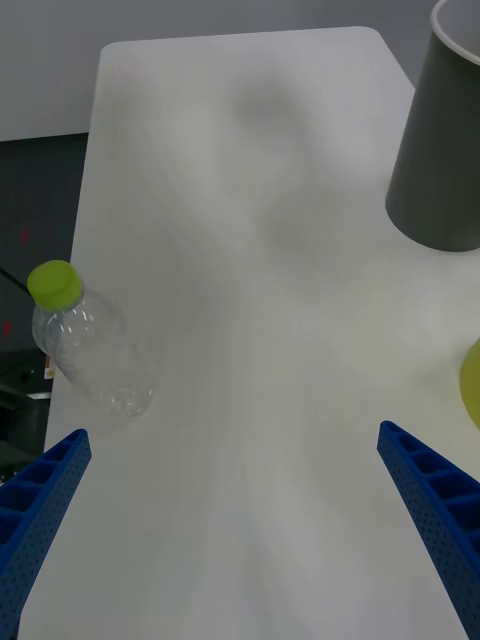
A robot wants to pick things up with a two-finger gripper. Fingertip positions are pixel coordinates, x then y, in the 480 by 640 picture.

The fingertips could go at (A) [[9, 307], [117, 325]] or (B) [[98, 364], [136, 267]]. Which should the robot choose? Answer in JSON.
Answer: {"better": "A", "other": "misses"}

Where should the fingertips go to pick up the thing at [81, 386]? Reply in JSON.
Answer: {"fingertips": [[8, 301], [129, 299]]}

